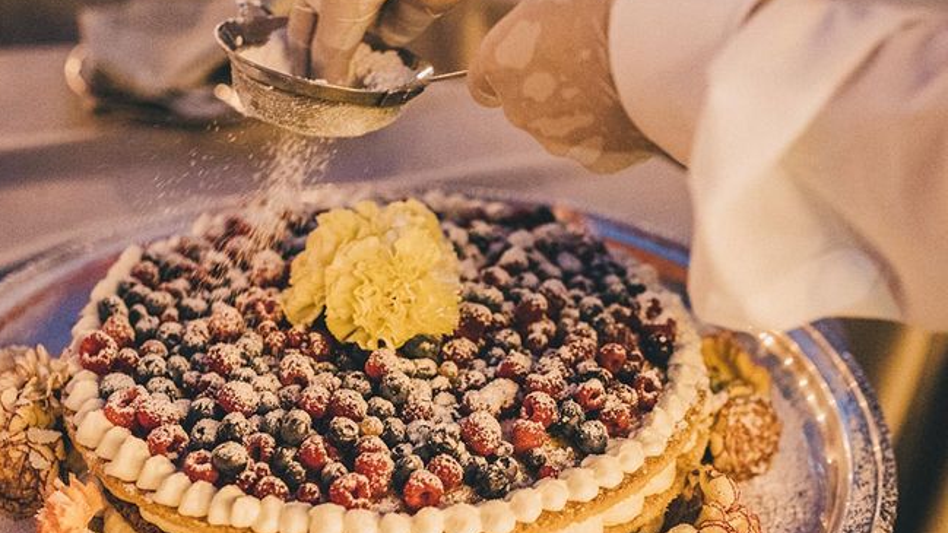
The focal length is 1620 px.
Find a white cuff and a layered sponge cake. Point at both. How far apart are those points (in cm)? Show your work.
White cuff: pixel (674, 45), depth: about 71.3 cm
Layered sponge cake: pixel (384, 403), depth: about 82.5 cm
Gap in the image plane: about 20.4 cm
Depth gap = 82.5 - 71.3 = 11.2 cm
Total distance = sqrt(gap in the image plane^2 + depth gap^2) = sqrt(20.4^2 + 11.2^2) = 23.3 cm
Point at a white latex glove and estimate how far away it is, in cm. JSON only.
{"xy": [563, 69], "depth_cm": 75.9}
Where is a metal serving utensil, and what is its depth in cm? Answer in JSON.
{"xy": [310, 94], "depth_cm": 85.1}
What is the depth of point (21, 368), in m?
0.886
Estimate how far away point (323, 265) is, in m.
0.885
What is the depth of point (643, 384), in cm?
85.3
